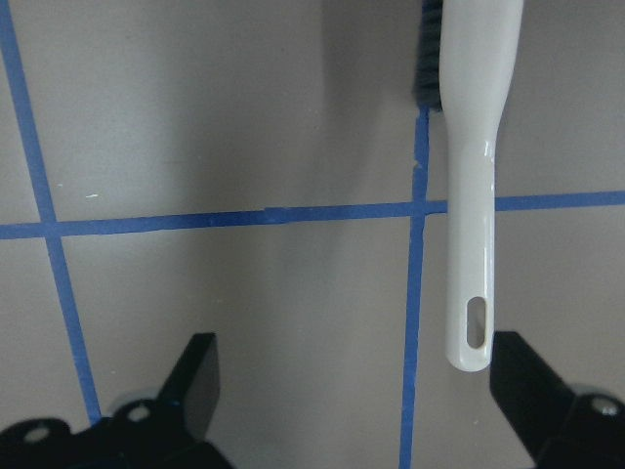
Where is the brush left-right relative to the gripper fingers, and how far? I need it in millimeters.
Answer:
right: 58
how far forward must the claw go to be level with the brush
I need it in millimeters. Leave out the unit.
Answer:
87
